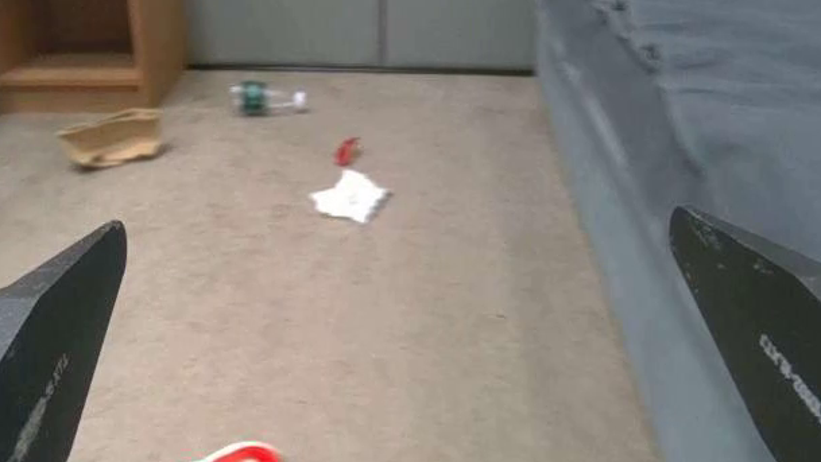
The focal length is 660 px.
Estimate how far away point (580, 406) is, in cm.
77.4
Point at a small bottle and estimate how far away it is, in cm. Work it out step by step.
Location: (250, 96)
Endpoints: (231, 97), (305, 97)
Span in pixels = 305 - 231 = 74 px
Actual span ≈ 17.4 cm
Distance = focal length · actual span / span in pixels = 660 · 17.4 / 74 = 155.2 cm
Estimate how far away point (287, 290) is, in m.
0.966
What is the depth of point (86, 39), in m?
1.718
